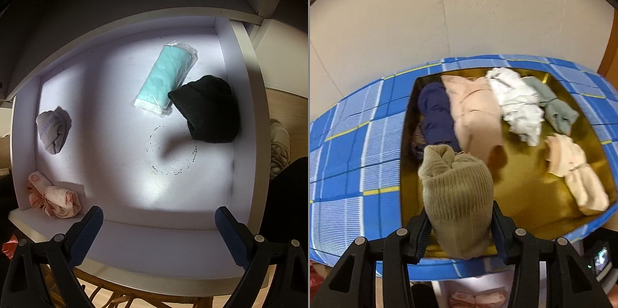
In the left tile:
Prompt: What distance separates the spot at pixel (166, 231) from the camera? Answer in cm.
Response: 22.1 centimeters

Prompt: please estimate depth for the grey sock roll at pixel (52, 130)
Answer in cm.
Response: 24.4 centimeters

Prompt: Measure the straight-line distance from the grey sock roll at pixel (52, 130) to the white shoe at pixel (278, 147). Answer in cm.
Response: 51.4 centimeters

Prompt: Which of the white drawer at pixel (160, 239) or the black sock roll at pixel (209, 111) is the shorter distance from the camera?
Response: The black sock roll

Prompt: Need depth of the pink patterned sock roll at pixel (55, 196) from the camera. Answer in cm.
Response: 24.6 centimeters

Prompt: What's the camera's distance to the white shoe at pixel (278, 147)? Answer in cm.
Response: 26.1 centimeters

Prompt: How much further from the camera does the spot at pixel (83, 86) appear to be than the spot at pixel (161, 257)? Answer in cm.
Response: 10.0 centimeters

